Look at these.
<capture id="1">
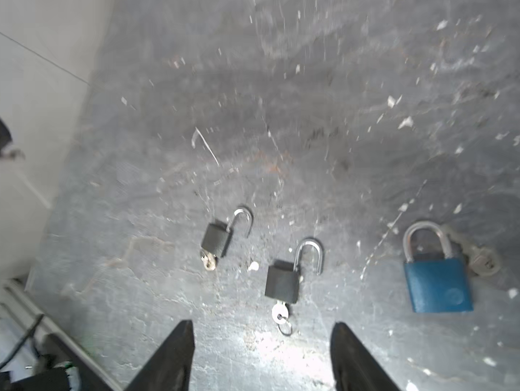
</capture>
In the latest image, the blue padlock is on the right.
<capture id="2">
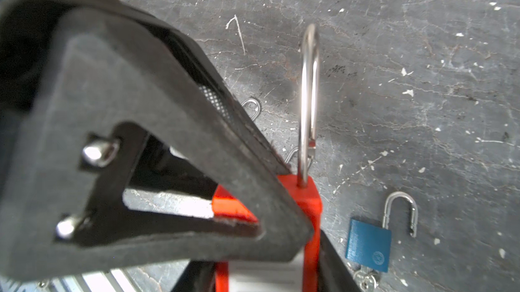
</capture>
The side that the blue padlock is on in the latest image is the right.
